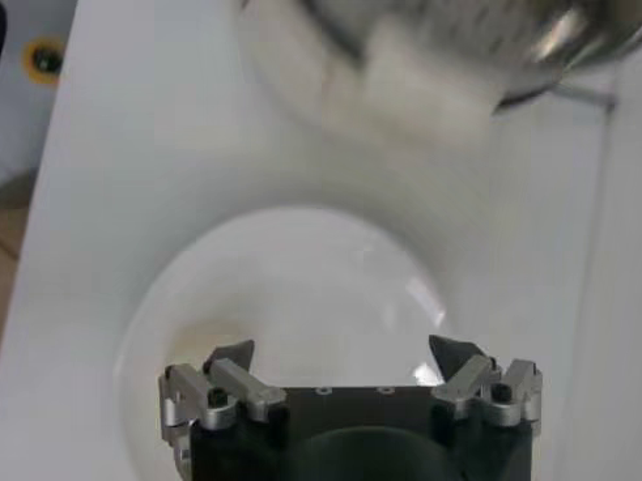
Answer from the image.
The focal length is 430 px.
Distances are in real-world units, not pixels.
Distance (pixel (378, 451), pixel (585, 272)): 19.8 inches.
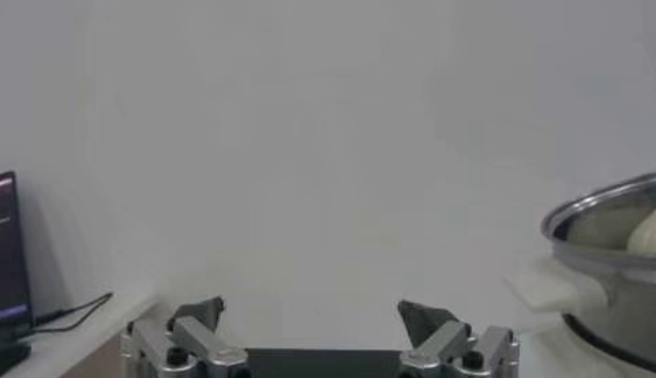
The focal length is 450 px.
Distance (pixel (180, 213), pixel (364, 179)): 11.6 inches.
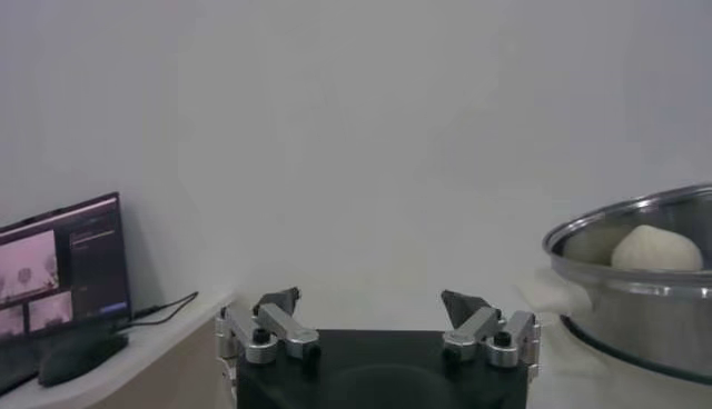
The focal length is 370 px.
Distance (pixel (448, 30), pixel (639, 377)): 22.7 inches.
